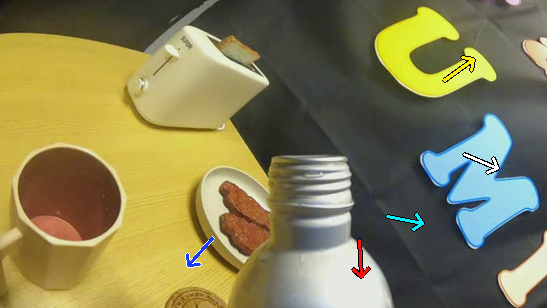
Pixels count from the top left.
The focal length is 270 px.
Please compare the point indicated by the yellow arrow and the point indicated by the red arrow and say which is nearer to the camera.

the point indicated by the red arrow

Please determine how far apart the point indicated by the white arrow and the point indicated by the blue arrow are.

714 millimetres

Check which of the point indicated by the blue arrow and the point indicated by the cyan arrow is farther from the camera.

the point indicated by the cyan arrow

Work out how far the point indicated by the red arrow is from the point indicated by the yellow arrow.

774 millimetres

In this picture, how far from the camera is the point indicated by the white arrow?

523 millimetres

